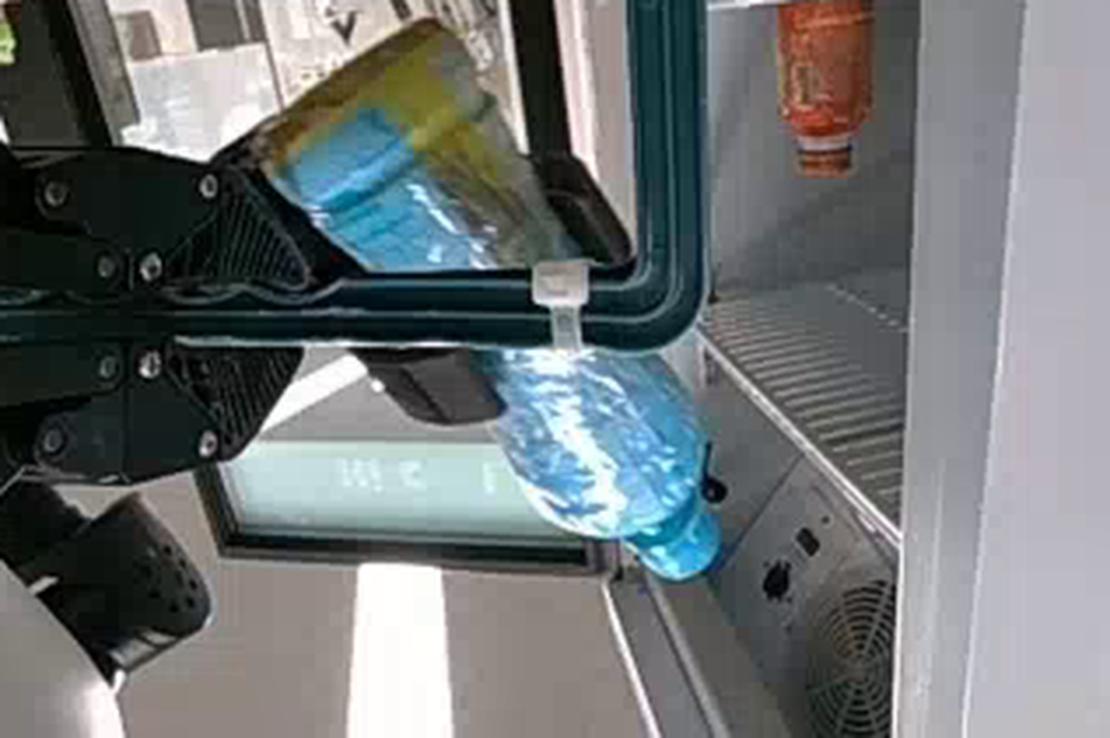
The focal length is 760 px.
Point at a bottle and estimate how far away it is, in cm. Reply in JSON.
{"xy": [824, 29], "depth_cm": 51.2}
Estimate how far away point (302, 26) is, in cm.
79.6
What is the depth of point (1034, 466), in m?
0.232
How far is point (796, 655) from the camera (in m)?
0.721
